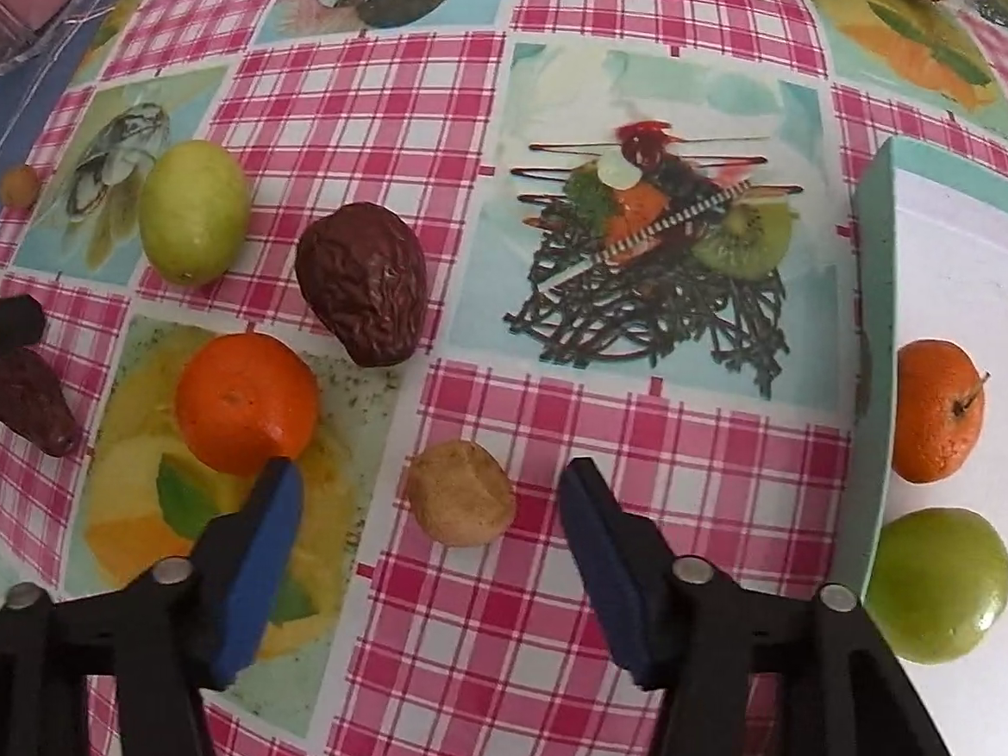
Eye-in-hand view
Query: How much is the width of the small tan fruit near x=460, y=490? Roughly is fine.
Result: 23 mm
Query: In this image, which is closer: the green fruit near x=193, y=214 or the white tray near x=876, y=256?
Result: The white tray
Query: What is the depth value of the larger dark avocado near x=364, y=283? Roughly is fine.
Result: 128 mm
